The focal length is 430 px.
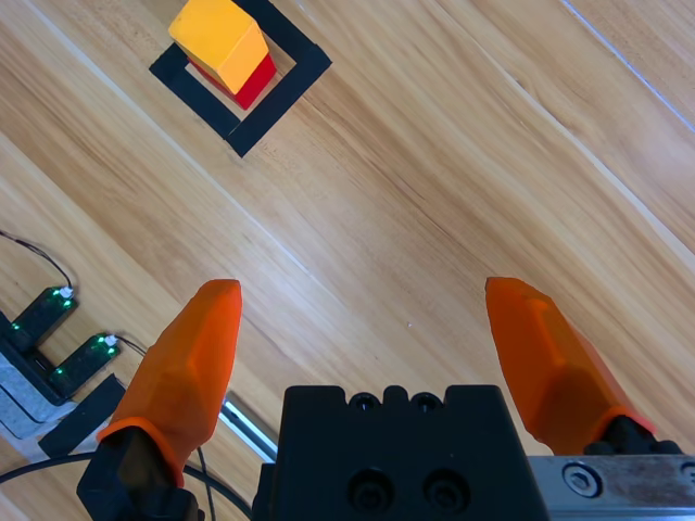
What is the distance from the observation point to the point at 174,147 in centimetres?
33.6

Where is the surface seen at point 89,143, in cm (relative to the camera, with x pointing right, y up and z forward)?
(-20.6, 10.1, 33.7)

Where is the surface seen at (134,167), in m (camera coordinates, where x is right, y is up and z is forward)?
(-0.170, 0.081, 0.338)

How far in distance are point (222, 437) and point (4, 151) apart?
0.291 meters

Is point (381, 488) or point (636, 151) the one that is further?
point (636, 151)

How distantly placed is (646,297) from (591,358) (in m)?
0.291

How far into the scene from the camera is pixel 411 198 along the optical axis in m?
0.334

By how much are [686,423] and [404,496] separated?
392 millimetres

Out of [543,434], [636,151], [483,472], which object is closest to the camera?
[483,472]

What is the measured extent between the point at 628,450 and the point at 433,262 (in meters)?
0.256

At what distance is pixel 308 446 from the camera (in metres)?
0.071

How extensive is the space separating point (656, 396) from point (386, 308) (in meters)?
0.229

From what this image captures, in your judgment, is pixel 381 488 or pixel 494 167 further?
pixel 494 167

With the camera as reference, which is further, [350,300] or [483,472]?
[350,300]

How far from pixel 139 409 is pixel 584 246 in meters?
0.339

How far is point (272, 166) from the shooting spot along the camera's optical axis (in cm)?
33.5

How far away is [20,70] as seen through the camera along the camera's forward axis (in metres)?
0.335

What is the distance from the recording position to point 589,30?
0.322 metres

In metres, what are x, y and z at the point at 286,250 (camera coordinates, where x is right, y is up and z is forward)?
(-0.049, 0.015, 0.339)

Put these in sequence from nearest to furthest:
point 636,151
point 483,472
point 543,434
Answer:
1. point 483,472
2. point 543,434
3. point 636,151

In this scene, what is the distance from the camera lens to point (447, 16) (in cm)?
32.4

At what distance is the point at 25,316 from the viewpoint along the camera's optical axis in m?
0.334

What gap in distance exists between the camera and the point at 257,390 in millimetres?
346
